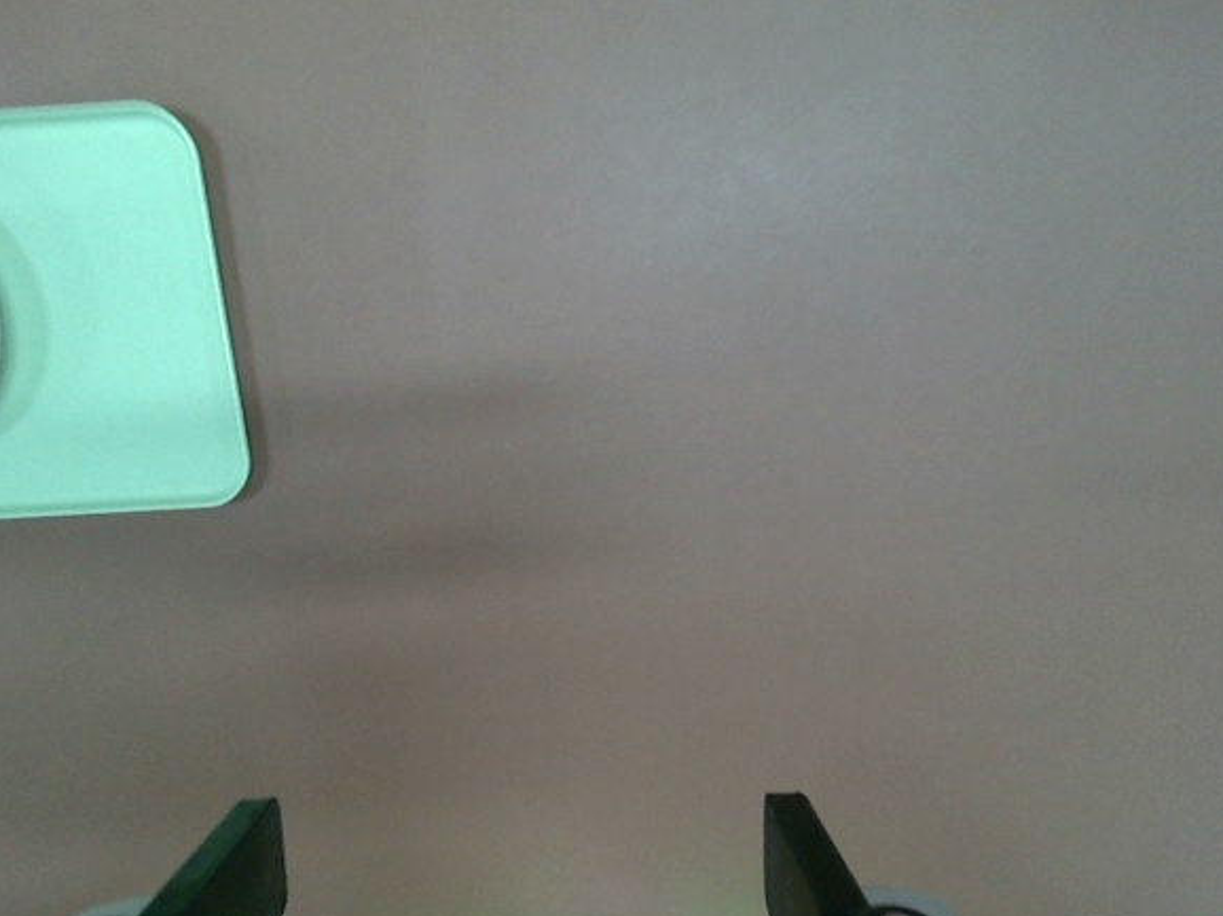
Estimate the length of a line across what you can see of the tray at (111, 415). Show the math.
Real size ≈ 27.0 cm
Edge pixels: (52, 108), (74, 512)
Apparent size = √((74 − 52)² + (512 − 108)²) = 405 px
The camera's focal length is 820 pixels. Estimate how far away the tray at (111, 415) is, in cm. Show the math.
Depth = focal length × real size / apparent size = 820 × 27.0 / 405 = 54.7 cm
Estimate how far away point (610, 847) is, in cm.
66.9
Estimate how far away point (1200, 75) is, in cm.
50.6
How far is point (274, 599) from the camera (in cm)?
61.4
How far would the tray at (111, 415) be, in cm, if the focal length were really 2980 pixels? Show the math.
Depth = focal length × real size / apparent size = 2980 × 27.0 / 405 = 198.7 cm
